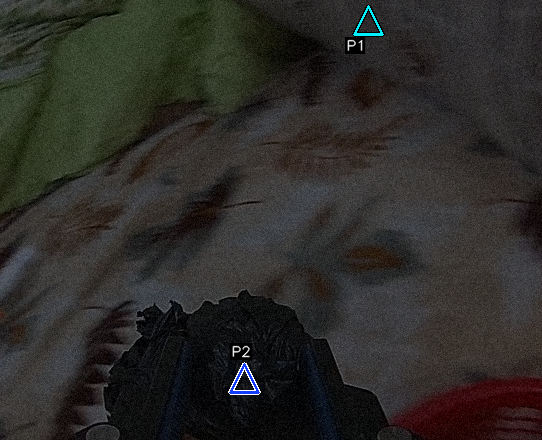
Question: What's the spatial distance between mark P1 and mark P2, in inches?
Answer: 18.4

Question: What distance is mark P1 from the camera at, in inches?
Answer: 18.8

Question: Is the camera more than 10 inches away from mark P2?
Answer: No.

